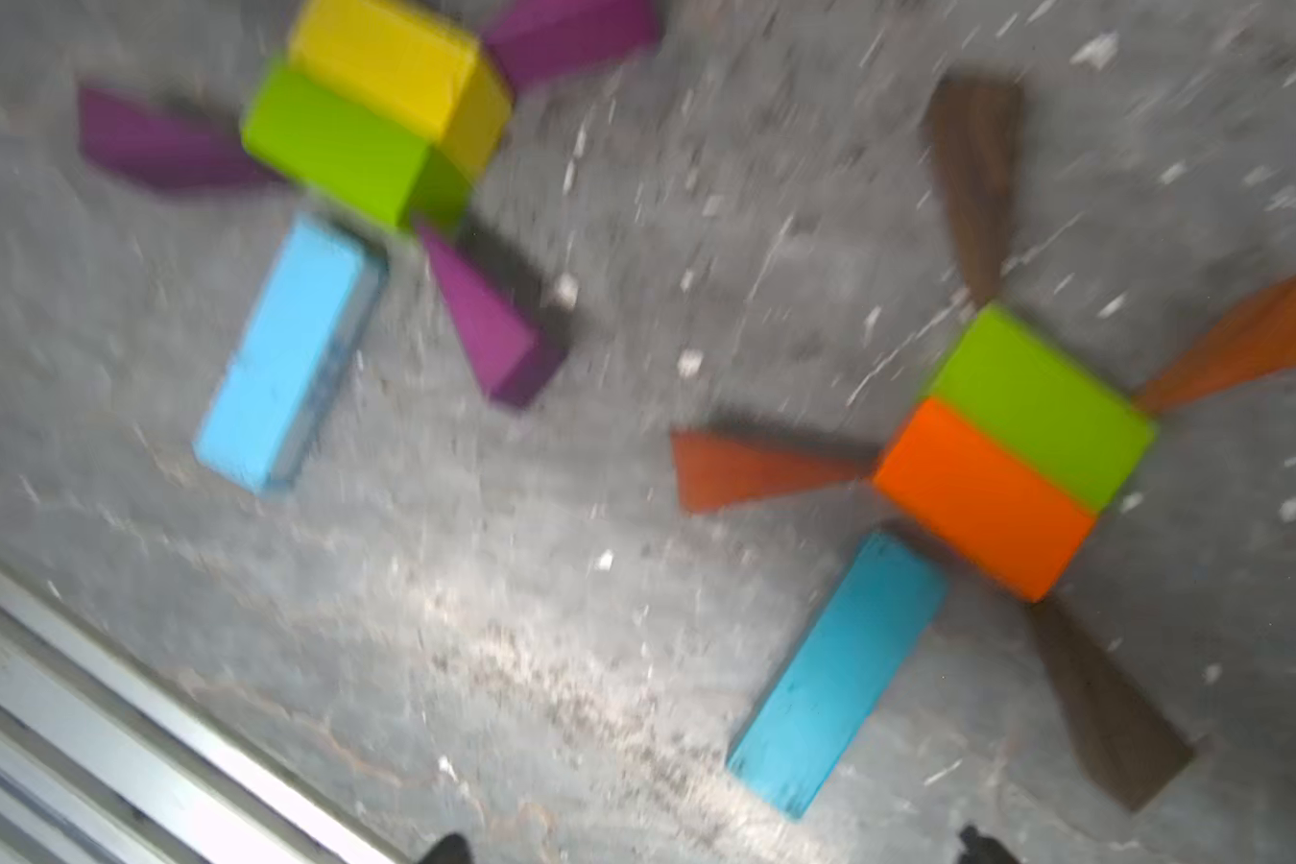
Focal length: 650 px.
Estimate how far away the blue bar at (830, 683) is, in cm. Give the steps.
Real span ≈ 8.9 cm
Edges: (759, 794), (915, 554)
Span in pixels = sqrt((915 - 759)^2 + (794 - 554)^2) = 286 px
Distance from the camera = focal length * real span / span in pixels = 650 * 8.9 / 286 = 20.2 cm
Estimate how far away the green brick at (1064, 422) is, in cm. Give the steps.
Real span ≈ 6.1 cm
Edges: (957, 344), (1131, 471)
Span in pixels = sqrt((1131 - 957)^2 + (471 - 344)^2) = 215 px
Distance from the camera = focal length * real span / span in pixels = 650 * 6.1 / 215 = 18.4 cm
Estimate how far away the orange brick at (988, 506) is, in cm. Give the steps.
Real span ≈ 6.1 cm
Edges: (896, 437), (1065, 564)
Span in pixels = sqrt((1065 - 896)^2 + (564 - 437)^2) = 211 px
Distance from the camera = focal length * real span / span in pixels = 650 * 6.1 / 211 = 18.8 cm
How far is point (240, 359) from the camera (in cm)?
22.3
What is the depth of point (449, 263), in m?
0.203
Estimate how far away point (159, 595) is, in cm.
24.1
